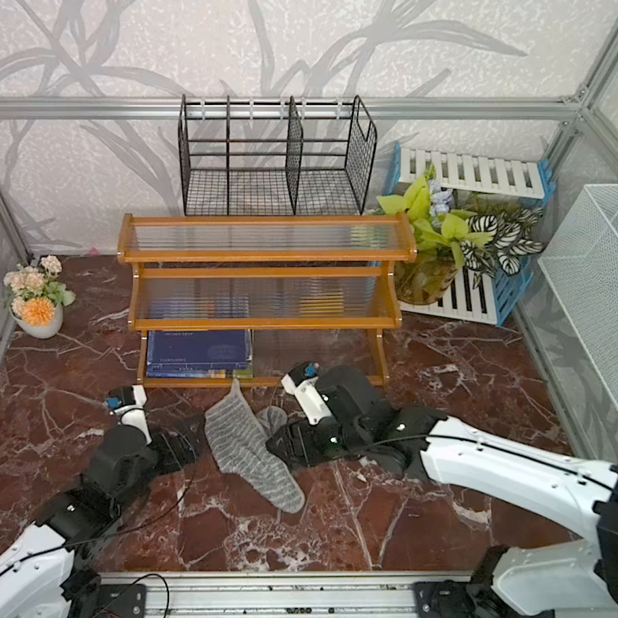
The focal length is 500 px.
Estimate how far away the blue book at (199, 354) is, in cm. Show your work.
Opposite edges: (145, 354), (253, 354)
Physical size ≈ 21.6 cm
Size in pixels = 253 - 145 = 108 px
Depth = focal length × physical size / size in pixels = 500 × 21.6 / 108 = 100.0 cm
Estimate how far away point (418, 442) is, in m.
0.58
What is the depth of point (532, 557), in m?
0.60
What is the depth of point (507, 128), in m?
1.02
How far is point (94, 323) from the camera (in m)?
1.10
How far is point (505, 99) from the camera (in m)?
0.97
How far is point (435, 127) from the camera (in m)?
1.03
